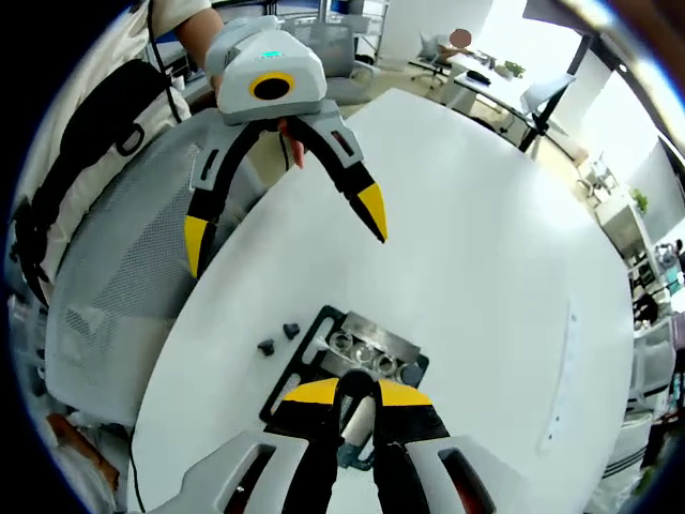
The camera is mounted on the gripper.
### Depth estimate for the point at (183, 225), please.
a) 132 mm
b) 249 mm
b)

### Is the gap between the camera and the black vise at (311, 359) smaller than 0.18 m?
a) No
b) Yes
a)

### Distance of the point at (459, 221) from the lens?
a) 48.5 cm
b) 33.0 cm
b)

